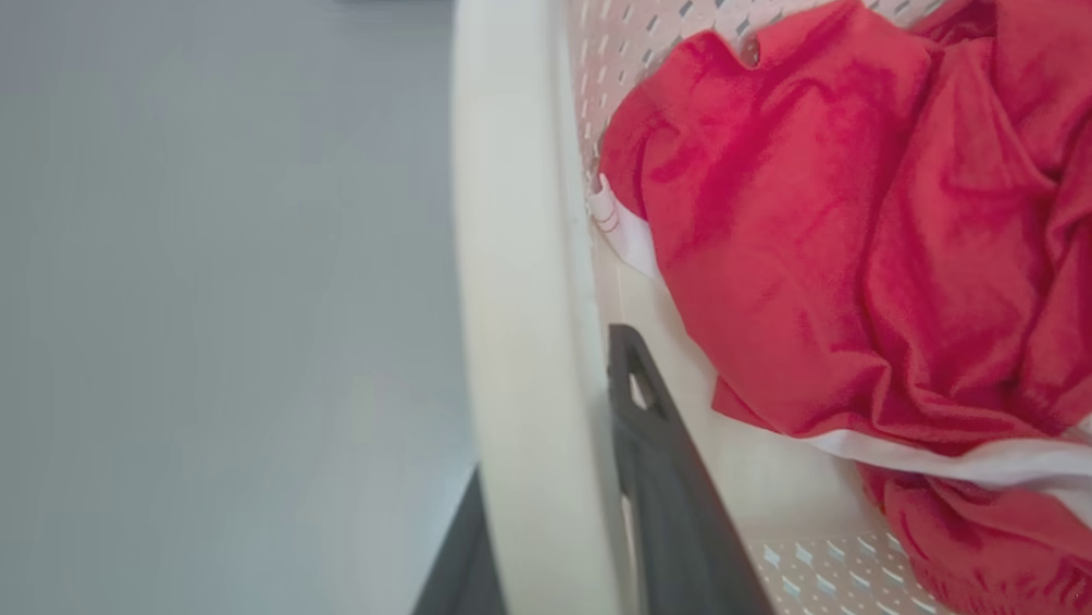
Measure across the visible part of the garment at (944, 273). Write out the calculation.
True span ~ 19.7 cm
Endpoints: (944, 3), (944, 602)
Apparent span = 602 - 3 = 599 px
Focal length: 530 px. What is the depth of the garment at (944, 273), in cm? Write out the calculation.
Distance = focal length * true span / apparent span = 530 * 19.7 / 599 = 17.4 cm
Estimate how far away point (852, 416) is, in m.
0.171
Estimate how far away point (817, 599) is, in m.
0.165
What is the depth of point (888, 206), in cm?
17.6
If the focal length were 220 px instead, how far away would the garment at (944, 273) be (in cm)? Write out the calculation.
Distance = focal length * true span / apparent span = 220 * 19.7 / 599 = 7.2 cm
